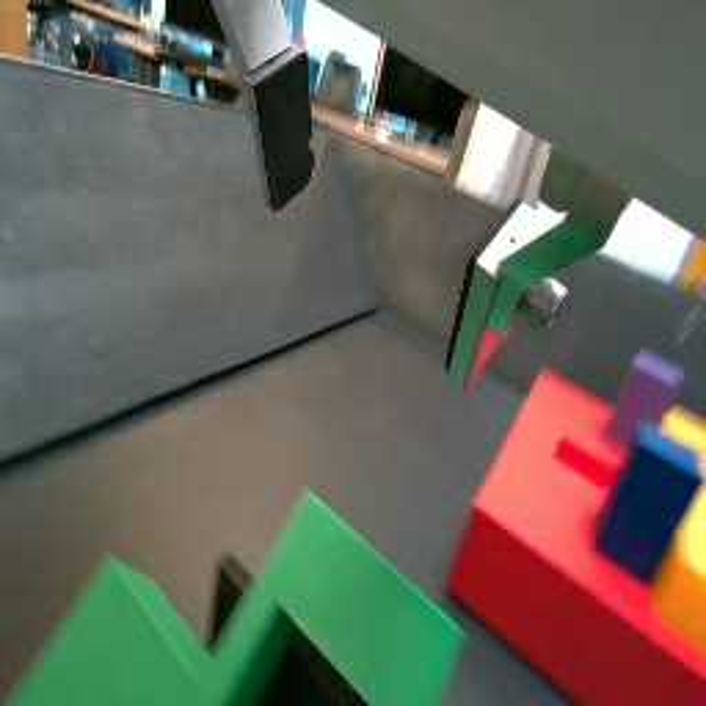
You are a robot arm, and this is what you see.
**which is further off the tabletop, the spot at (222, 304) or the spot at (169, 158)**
The spot at (169, 158)

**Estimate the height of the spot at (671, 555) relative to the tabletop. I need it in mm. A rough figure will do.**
~76 mm

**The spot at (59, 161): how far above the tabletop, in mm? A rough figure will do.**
~104 mm

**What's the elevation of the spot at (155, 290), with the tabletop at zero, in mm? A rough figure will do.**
~47 mm

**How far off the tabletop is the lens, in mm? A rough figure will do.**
~194 mm

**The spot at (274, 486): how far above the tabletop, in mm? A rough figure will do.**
~0 mm

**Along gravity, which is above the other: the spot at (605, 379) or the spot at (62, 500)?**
The spot at (605, 379)

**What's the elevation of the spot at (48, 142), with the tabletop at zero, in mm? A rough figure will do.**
~111 mm

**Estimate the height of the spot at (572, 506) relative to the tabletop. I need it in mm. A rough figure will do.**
~55 mm

